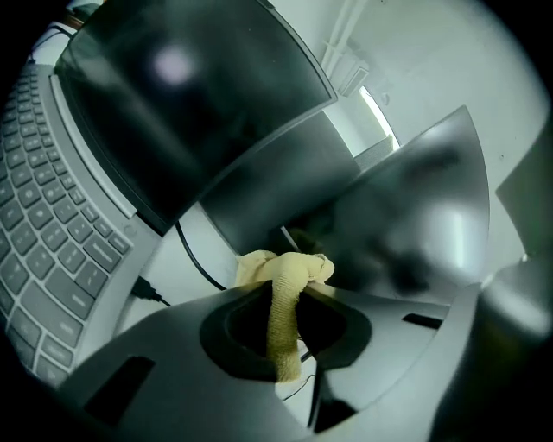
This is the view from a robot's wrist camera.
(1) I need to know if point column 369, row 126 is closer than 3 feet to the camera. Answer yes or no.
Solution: No
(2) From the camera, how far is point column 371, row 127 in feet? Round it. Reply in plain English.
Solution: The range from the camera to point column 371, row 127 is 6 feet.
